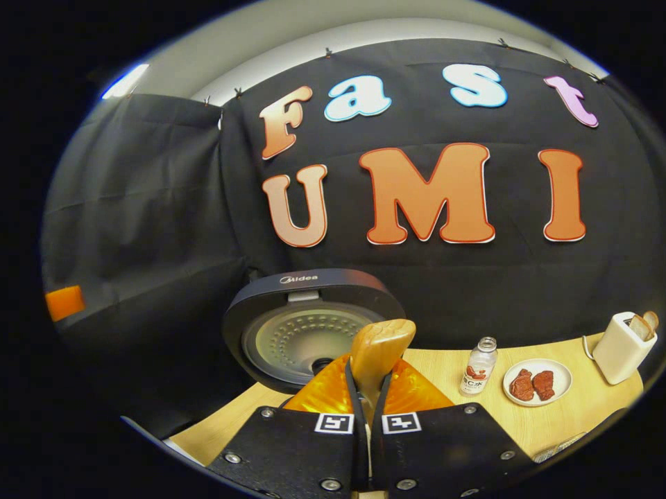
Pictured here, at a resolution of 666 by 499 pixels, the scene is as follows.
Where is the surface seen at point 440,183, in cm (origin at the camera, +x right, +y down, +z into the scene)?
(28.2, -20.5, 51.7)

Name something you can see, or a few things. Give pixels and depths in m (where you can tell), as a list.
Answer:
- table (572,416)
- rice cooker (311,326): 0.243 m
- white toaster (624,339)
- small bottle (479,366): 0.311 m
- wooden spoon (380,346): 0.099 m
- plate (538,382)

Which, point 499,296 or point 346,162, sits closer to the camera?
point 499,296

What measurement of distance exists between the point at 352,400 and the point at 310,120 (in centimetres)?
85.4

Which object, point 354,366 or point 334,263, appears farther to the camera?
point 334,263

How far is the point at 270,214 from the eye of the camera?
900mm

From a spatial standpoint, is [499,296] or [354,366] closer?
[354,366]

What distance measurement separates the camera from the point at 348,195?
65.9 centimetres

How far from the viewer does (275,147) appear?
771mm

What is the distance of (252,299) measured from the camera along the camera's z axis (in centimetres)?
20.3

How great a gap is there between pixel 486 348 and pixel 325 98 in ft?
3.18

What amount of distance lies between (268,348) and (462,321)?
1.896 ft

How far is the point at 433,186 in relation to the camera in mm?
528

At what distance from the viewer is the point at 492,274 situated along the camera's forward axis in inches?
19.56

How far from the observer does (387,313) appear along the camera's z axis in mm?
229

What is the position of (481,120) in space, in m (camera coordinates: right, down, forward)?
(0.397, -0.429, 0.420)

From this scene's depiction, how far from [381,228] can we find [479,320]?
17.49 inches

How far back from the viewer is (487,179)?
45.7cm
